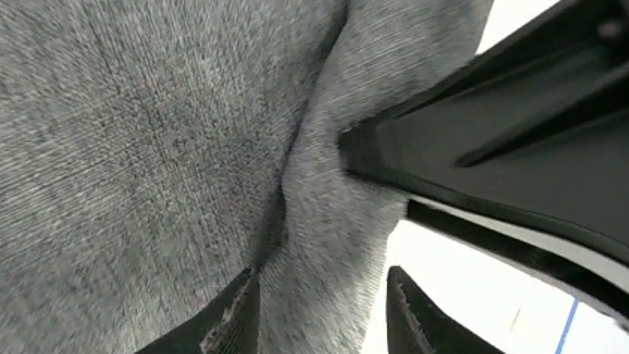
### In this image, is the cloth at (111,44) less than 0.06 meters from the tips of the fingers?
No.

